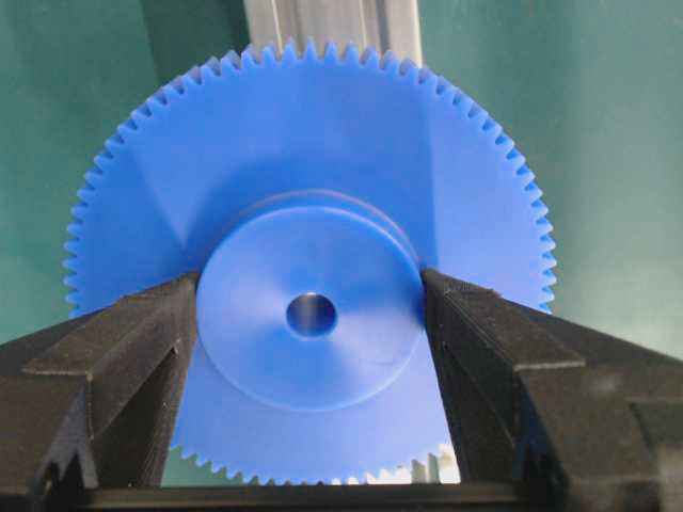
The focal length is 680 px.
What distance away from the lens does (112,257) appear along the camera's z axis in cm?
16.9

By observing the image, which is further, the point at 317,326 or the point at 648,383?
the point at 317,326

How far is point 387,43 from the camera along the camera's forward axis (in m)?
0.242

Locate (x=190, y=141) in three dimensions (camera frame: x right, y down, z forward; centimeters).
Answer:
(-3.2, -2.6, 15.7)

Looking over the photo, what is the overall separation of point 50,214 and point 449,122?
0.698ft

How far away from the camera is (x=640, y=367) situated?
0.309 feet

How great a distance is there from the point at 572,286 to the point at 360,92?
0.187 m

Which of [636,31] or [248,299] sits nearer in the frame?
[248,299]

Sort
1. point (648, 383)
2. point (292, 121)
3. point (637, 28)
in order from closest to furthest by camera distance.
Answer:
point (648, 383) < point (292, 121) < point (637, 28)

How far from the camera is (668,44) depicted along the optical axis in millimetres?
263

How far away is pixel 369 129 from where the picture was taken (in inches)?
6.15

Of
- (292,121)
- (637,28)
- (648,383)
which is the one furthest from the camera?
(637,28)

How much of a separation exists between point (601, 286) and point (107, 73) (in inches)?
9.12

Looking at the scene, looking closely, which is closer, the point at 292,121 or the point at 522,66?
the point at 292,121

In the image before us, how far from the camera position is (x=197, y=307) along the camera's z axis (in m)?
0.157

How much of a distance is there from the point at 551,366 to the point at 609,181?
21.3 cm

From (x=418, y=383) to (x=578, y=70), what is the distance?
16.2cm

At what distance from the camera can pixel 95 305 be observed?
6.86 inches

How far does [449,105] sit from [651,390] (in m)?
0.086

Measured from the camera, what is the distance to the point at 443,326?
13.8cm

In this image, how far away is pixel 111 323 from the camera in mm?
121

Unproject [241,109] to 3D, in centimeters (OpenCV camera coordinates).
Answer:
(-2.0, -3.2, 15.5)

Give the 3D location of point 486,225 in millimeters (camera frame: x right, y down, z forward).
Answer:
(38, -6, 166)
